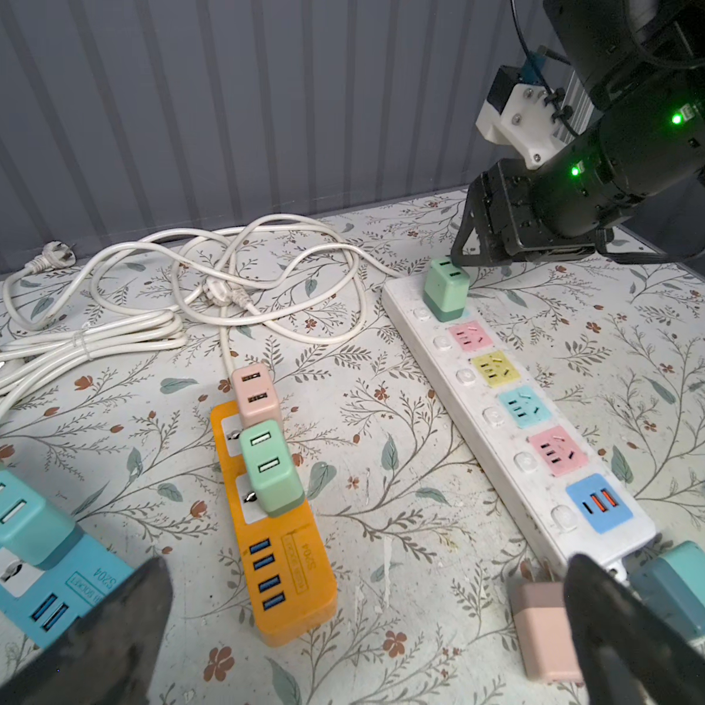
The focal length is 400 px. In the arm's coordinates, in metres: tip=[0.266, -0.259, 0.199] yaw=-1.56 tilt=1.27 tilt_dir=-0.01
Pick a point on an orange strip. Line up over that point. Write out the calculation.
Orange strip: pixel (284, 580)
Going straight down, the gripper lands at: (346, 702)
Error right in the picture ~ -0.038 m
Error up in the picture ~ 0.049 m
Picture right, in the arm's axes = (cos(yaw), sin(yaw)) = (cos(-1.56), sin(-1.56)) = (0.011, -1.000)
Picture up, in the arm's axes = (-sin(yaw), cos(yaw)) = (1.000, 0.011)
Move = error right * picture right + error up * picture up = -0.038 * (0.011, -1.000) + 0.049 * (1.000, 0.011) = (0.049, 0.039) m
Goal = tip + move = (0.266, -0.259) + (0.049, 0.039) = (0.315, -0.220) m
Length of the move = sqrt(0.049**2 + 0.039**2) = 0.063 m
Lined up before the move (within 0.02 m)? 0.063 >= 0.02, so no
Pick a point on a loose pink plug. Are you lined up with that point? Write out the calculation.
Loose pink plug: pixel (544, 629)
Going straight down, the gripper lands at: (346, 702)
Error right in the picture ~ 0.118 m
Error up in the picture ~ 0.029 m
Picture right, in the arm's axes = (cos(yaw), sin(yaw)) = (cos(-1.56), sin(-1.56)) = (0.011, -1.000)
Picture up, in the arm's axes = (-sin(yaw), cos(yaw)) = (1.000, 0.011)
Move = error right * picture right + error up * picture up = 0.118 * (0.011, -1.000) + 0.029 * (1.000, 0.011) = (0.030, -0.118) m
Goal = tip + move = (0.266, -0.259) + (0.030, -0.118) = (0.296, -0.377) m
Length of the move = sqrt(0.030**2 + (-0.118)**2) = 0.122 m
Lined up (within 0.02 m)? 0.122 >= 0.02, so no
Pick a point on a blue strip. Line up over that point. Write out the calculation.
Blue strip: pixel (58, 586)
Going straight down, the gripper lands at: (346, 702)
Error right in the picture ~ -0.167 m
Error up in the picture ~ 0.046 m
Picture right, in the arm's axes = (cos(yaw), sin(yaw)) = (cos(-1.56), sin(-1.56)) = (0.011, -1.000)
Picture up, in the arm's axes = (-sin(yaw), cos(yaw)) = (1.000, 0.011)
Move = error right * picture right + error up * picture up = -0.167 * (0.011, -1.000) + 0.046 * (1.000, 0.011) = (0.044, 0.168) m
Goal = tip + move = (0.266, -0.259) + (0.044, 0.168) = (0.310, -0.091) m
Length of the move = sqrt(0.044**2 + 0.168**2) = 0.174 m
Lined up before the move (within 0.02 m)? 0.174 >= 0.02, so no
